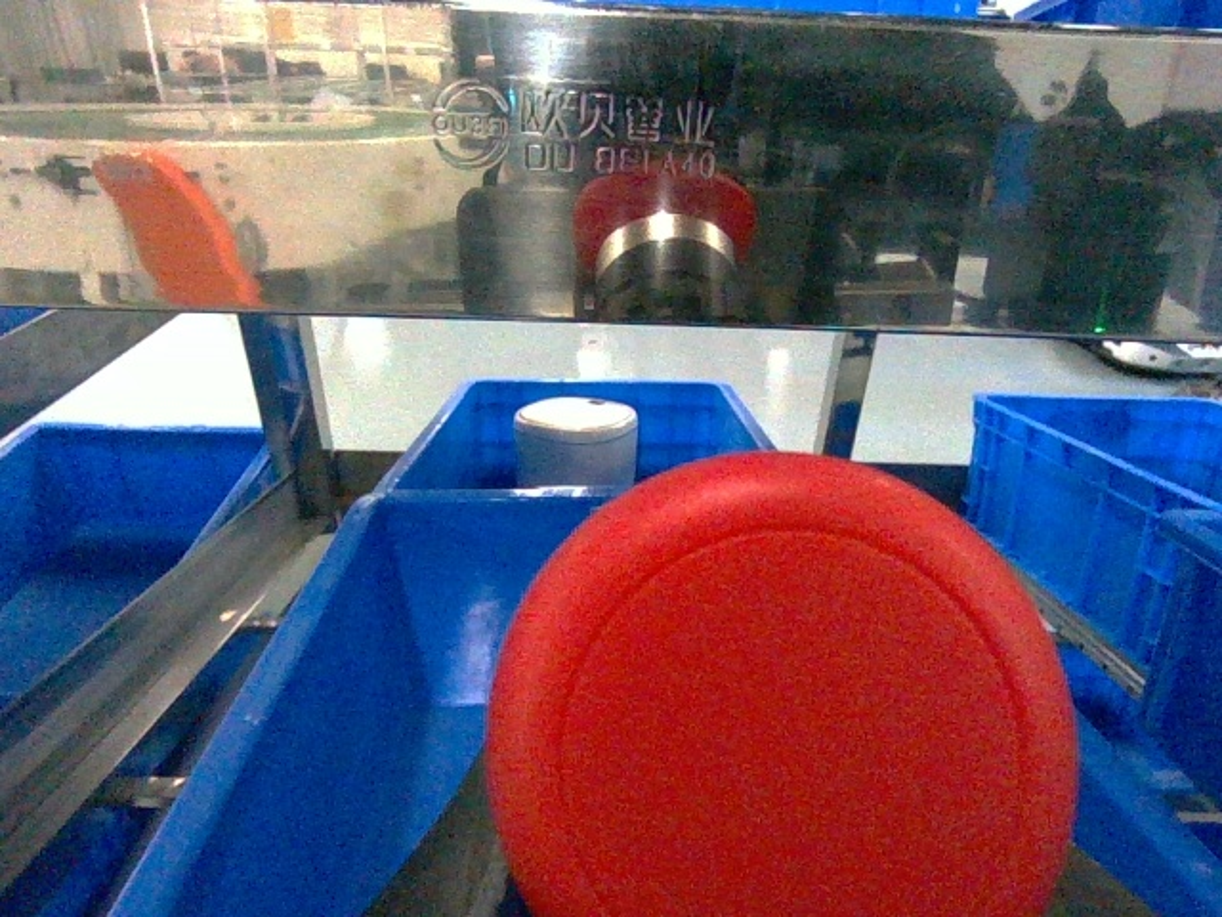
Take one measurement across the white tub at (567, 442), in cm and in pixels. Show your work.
Real span ≈ 13.4 cm
Edge pixels: (516, 442), (636, 442)
Span in the image = 636 - 516 = 120 px
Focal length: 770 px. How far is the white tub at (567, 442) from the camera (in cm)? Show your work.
Depth = focal length * real span / span in the image = 770 * 13.4 / 120 = 86.0 cm
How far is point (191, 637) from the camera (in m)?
0.688
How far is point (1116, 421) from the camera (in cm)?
97.6
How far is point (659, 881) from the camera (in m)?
0.061
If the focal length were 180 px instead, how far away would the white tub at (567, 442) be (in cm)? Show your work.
Depth = focal length * real span / span in the image = 180 * 13.4 / 120 = 20.1 cm
